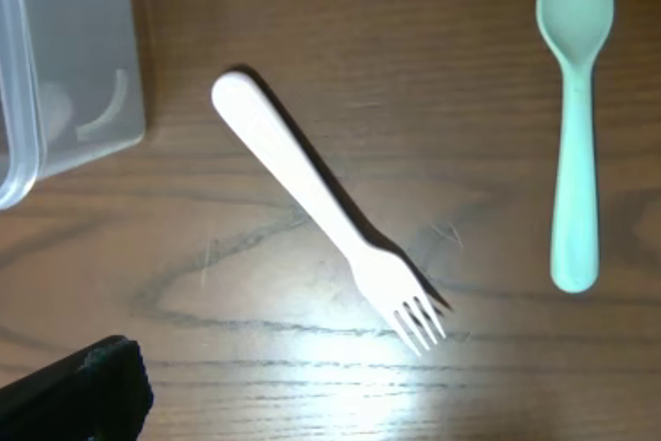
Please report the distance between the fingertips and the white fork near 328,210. My estimate: 182 mm.
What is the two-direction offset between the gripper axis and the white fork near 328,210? The gripper should go 40 mm left and 54 mm down.
